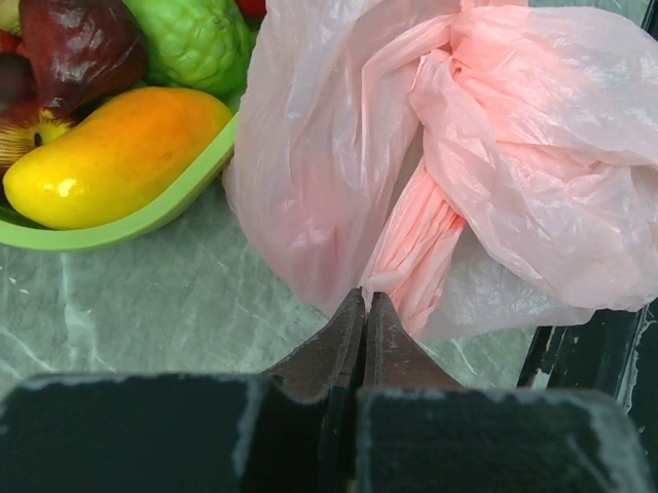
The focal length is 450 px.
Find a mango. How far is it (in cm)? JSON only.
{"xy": [90, 177], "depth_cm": 19.6}
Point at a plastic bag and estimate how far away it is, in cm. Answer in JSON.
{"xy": [496, 108], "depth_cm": 14.8}
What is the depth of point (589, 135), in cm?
14.4
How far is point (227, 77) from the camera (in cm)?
25.9
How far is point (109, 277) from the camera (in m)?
0.26
